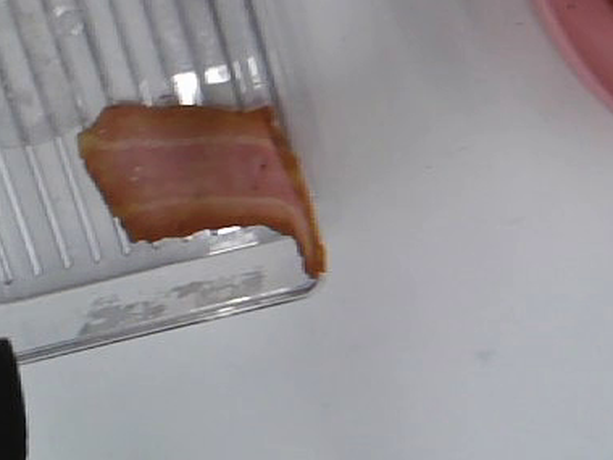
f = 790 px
How far from the camera would you say the surface at 431,176 is, in cm?
29.1
Estimate the true distance between the surface at 207,355 and the surface at 410,221. In cm, please.
9.2
How far away from the viewer does the surface at 410,221 sit, in cm?
29.5
Along the viewing direction, how far away is the surface at 194,15, in cm?
28.0
